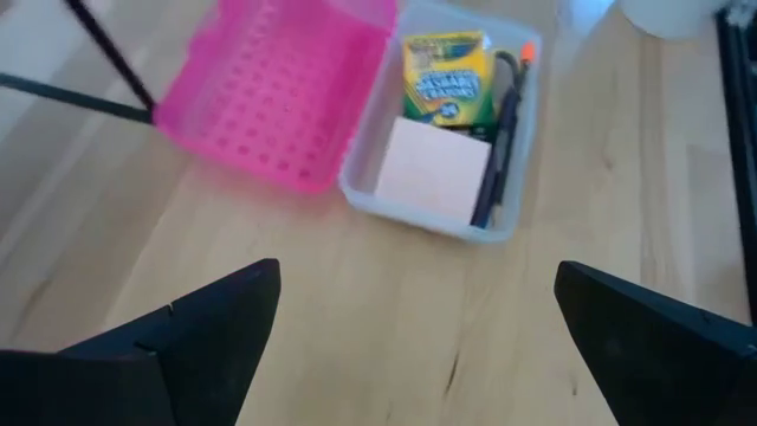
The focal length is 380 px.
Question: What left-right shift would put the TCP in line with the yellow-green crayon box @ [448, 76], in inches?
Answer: 1.8 inches to the right.

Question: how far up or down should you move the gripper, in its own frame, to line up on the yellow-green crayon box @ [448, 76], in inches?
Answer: 2.2 inches up.

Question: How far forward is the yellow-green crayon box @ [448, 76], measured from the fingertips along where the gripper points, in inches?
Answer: 9.6 inches.

